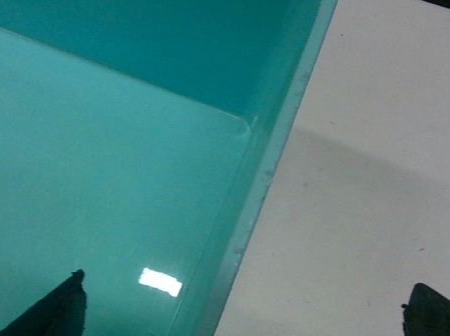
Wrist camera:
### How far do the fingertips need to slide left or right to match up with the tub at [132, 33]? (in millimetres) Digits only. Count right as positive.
-47

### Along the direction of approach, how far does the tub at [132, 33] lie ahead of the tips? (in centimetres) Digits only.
12.7

